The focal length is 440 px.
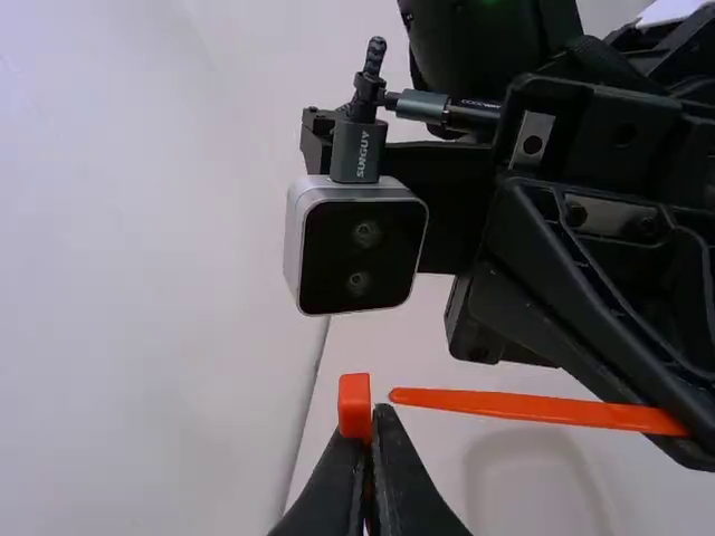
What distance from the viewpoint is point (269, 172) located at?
0.955 metres

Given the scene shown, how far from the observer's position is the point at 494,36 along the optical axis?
0.184 metres

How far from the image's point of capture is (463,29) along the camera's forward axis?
7.20 inches

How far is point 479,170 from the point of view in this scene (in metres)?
0.148

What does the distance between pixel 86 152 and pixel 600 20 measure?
33.23 inches

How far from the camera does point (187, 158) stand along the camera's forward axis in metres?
0.702

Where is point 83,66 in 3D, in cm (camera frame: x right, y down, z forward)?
(-36.6, -26.5, 55.6)

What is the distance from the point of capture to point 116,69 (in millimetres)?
612

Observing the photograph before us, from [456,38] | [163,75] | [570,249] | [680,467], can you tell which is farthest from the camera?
[163,75]

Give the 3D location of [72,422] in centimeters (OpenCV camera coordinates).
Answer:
(-26.5, 13.5, 38.7)

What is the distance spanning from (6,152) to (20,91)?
0.282 feet

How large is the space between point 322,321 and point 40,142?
0.618 metres

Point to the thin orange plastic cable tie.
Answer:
[525,409]

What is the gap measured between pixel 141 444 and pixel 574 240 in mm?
474

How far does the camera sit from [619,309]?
0.326 ft

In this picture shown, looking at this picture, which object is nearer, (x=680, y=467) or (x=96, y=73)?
(x=680, y=467)

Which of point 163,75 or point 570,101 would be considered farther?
point 163,75

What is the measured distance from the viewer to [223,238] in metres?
0.721
